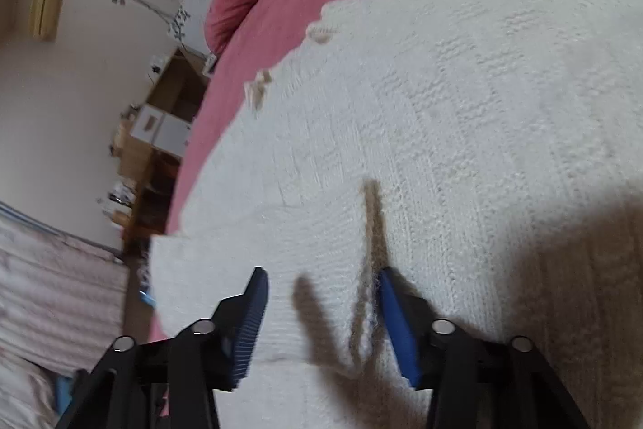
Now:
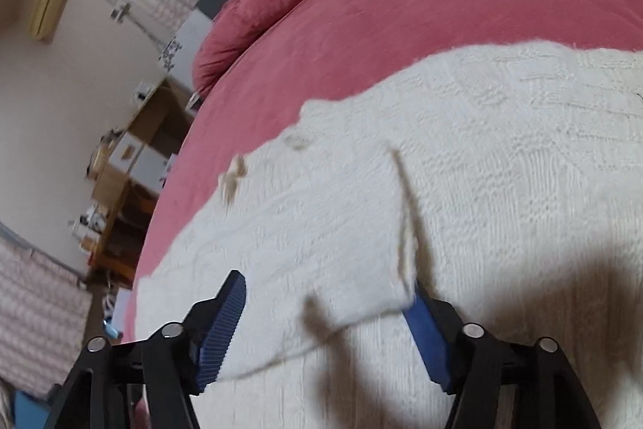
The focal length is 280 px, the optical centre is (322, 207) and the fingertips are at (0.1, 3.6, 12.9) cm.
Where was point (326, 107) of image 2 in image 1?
[346, 3]
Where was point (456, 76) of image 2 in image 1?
out of view
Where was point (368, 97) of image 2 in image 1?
out of view
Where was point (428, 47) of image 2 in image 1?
out of view
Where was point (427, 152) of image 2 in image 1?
[451, 7]
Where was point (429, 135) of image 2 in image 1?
out of view
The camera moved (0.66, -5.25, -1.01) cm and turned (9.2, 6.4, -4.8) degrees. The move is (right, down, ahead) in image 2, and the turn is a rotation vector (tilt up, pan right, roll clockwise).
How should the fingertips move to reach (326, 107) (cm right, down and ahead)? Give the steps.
In image 1: (346, 3)
Lens distortion: too large to triangulate
Depth by eye: about 22.2 cm
Right of the camera: about 0.3 cm
Down from the camera: about -8.3 cm
Offset = (right, down, depth) - fingertips = (0.3, -8.3, 22.2) - (0.1, 3.6, 12.9) = (0.2, -11.9, 9.3) cm
Would the fingertips close on that exact spot? no
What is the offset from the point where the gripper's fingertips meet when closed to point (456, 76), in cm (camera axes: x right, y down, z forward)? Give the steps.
In image 1: out of view, so can't triangulate
Depth by eye: about 14.5 cm
Right of the camera: about 8.3 cm
Down from the camera: about -8.1 cm
Offset = (right, down, depth) - fingertips = (8.3, -8.1, 14.5) - (0.1, 3.6, 12.9) = (8.2, -11.7, 1.6) cm
Would the fingertips close on that exact spot? no
